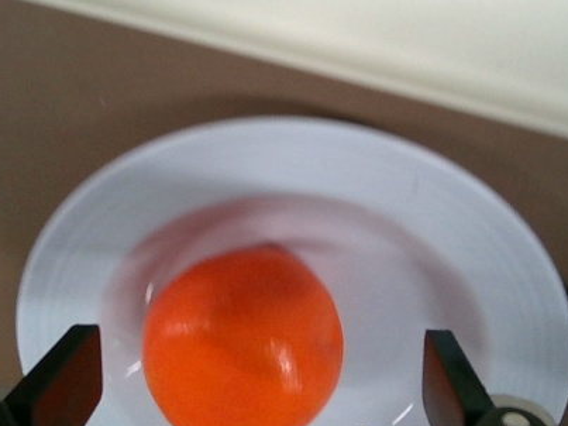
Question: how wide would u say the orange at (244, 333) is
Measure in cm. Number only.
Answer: 7.8

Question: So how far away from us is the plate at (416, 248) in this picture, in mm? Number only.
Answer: 216

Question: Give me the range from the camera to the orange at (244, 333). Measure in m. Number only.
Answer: 0.200

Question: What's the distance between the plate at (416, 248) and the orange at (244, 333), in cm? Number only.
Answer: 7.4

